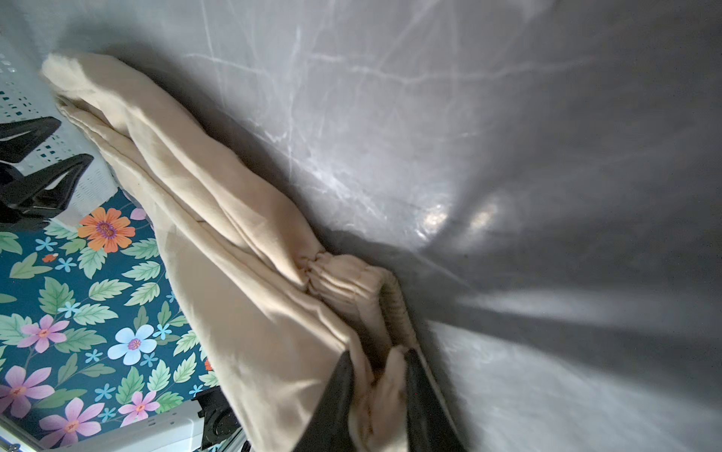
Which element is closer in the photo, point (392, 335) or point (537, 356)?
point (537, 356)

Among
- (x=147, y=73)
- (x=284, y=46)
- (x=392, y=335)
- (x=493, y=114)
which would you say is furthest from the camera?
(x=147, y=73)

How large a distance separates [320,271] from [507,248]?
7.1cm

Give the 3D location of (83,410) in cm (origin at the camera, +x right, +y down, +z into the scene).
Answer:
(-67.0, 40.7, 57.5)

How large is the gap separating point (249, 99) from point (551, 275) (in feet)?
0.37

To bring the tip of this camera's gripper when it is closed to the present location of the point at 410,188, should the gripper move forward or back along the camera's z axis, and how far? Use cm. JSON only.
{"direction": "back", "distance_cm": 2.2}

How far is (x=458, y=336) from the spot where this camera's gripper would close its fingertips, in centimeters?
3.3

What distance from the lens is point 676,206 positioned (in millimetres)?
42

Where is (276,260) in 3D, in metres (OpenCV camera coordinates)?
(-0.044, 0.017, 0.110)

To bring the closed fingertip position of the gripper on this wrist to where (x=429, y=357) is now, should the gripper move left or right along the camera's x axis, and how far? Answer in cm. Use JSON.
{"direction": "right", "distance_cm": 2.5}

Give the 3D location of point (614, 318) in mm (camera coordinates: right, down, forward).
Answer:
(54, 22, 58)

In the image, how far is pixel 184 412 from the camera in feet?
1.42

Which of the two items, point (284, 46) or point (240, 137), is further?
point (240, 137)

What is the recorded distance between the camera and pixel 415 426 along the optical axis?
0.211 feet

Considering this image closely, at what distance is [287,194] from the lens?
11.8 cm

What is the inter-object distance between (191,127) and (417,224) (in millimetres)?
114

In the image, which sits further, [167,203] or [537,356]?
[167,203]

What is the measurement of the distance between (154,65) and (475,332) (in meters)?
0.19

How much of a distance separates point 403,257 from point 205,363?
2.972 feet

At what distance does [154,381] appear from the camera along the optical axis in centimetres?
65.7

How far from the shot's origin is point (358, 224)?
97 mm

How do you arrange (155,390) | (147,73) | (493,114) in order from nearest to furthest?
(493,114) < (147,73) < (155,390)

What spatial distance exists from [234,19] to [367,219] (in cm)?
7.3

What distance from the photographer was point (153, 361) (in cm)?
65.9

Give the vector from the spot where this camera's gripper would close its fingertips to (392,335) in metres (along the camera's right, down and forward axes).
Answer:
(0.007, -0.004, 0.012)

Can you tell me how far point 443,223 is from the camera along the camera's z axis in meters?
0.07

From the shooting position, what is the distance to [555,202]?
5.2 cm
